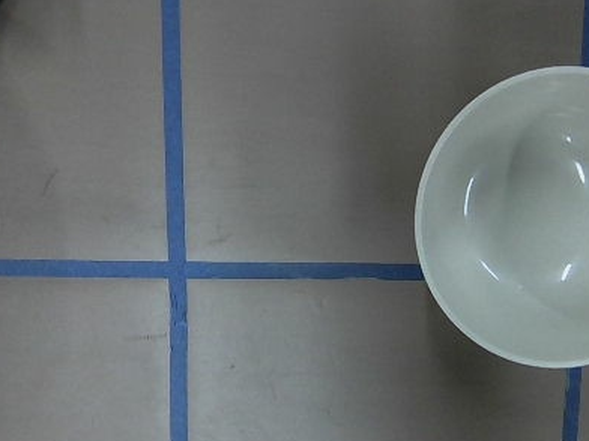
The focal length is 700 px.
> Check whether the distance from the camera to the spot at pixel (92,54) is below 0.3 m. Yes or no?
No.
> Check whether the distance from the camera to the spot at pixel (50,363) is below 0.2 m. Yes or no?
No.
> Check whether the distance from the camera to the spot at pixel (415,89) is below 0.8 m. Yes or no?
Yes.
